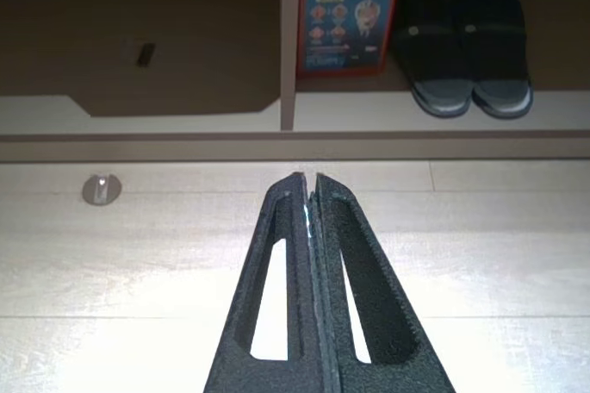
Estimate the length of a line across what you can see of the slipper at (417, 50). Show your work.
Real size: about 9.6 cm
Edge pixels: (395, 58), (457, 37)
Size in pixels = sqrt((457 - 395)^2 + (58 - 37)^2) = 65 px
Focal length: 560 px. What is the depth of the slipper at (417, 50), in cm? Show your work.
Depth = focal length * real size / size in pixels = 560 * 9.6 / 65 = 82.7 cm
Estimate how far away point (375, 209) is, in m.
0.819
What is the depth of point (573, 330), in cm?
73.1
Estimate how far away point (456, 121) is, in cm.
80.5
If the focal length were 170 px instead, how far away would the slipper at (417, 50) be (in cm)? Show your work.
Depth = focal length * real size / size in pixels = 170 * 9.6 / 65 = 25.1 cm
